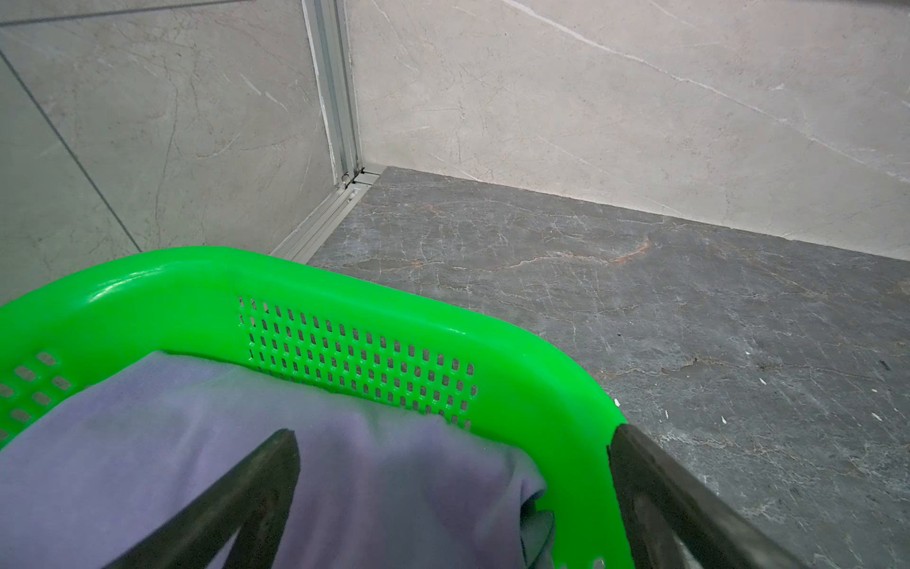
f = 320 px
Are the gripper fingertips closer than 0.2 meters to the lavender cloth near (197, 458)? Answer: yep
